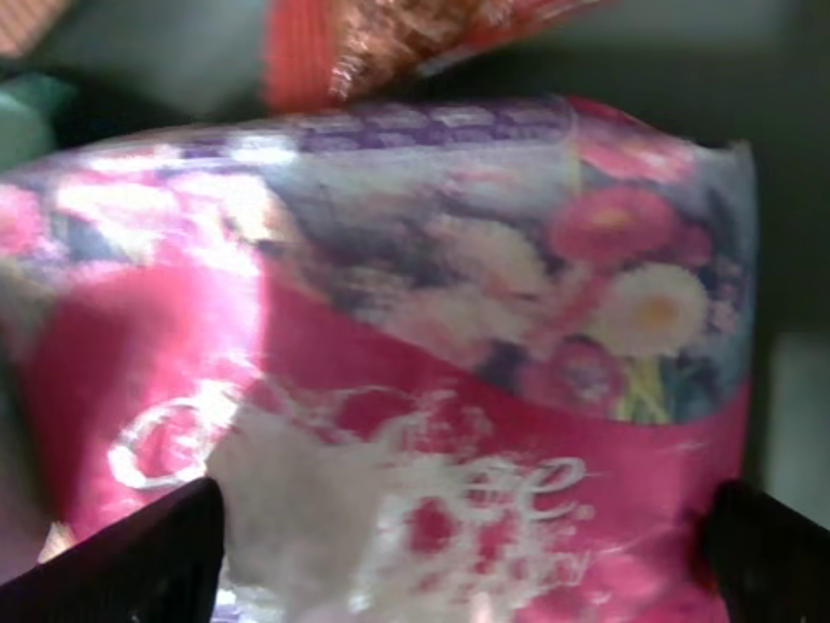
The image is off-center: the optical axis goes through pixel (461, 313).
What are the components, in centimeters, of the vector that starts at the fingertips and ends at the pink flowered packet? Use camera axes x right, y down, z forward. (-1.0, -2.8, -0.7)
